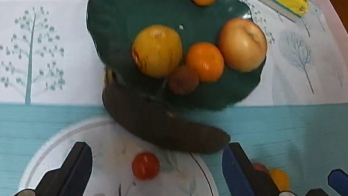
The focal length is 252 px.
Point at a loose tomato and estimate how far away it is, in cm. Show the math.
Pixel: (145, 165)
Endpoints: (132, 170), (159, 161)
Size in the image = sqrt((159 - 132)^2 + (170 - 161)^2) = 28 px
Actual size: about 2.6 cm
Distance = focal length * actual size / size in the image = 252 * 2.6 / 28 = 23.4 cm
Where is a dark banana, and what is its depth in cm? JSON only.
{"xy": [155, 121], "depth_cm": 23.5}
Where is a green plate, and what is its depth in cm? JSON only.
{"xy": [114, 11], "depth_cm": 29.9}
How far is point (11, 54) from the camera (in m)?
0.248
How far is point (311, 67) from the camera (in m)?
0.391
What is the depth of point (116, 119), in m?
0.238
